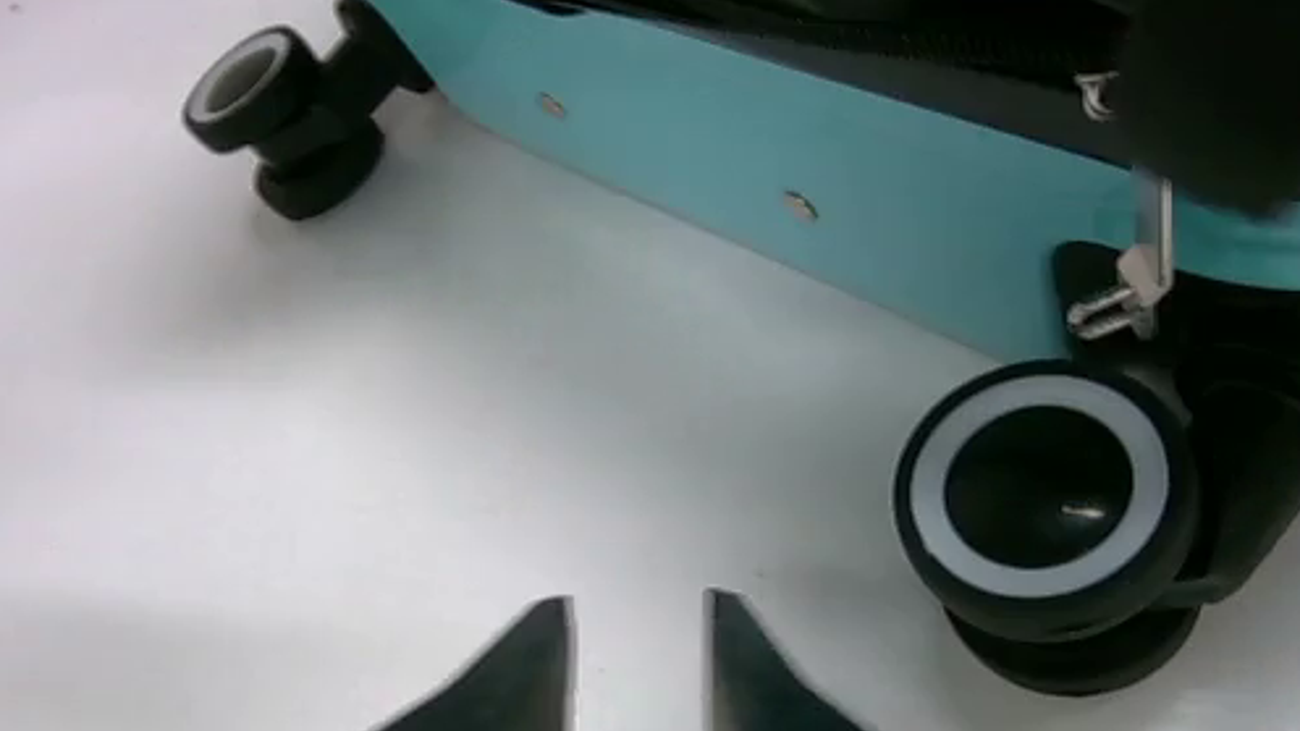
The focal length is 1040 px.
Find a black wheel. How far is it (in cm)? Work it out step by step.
Pixel: (258, 87)
Opposite edges: (190, 132), (309, 52)
Span in the image = sqrt((309 - 190)^2 + (132 - 52)^2) = 143 px
Actual span: about 4.7 cm
Distance from the camera = focal length * actual span / span in the image = 1040 * 4.7 / 143 = 34.2 cm
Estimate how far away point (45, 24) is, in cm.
56.9
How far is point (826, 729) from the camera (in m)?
0.10
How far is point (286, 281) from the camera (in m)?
0.38
